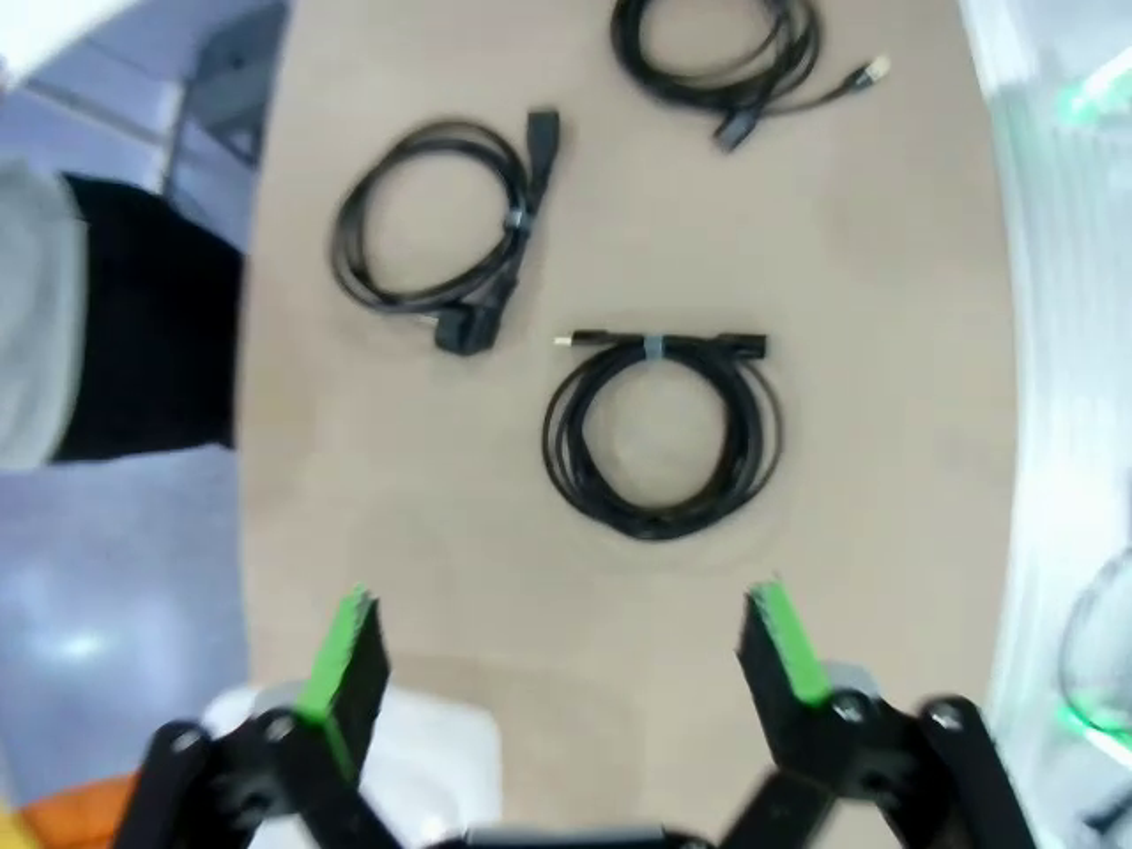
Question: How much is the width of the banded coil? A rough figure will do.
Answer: My estimate is 0.16 metres.

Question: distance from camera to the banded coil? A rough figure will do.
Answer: 0.42 metres.

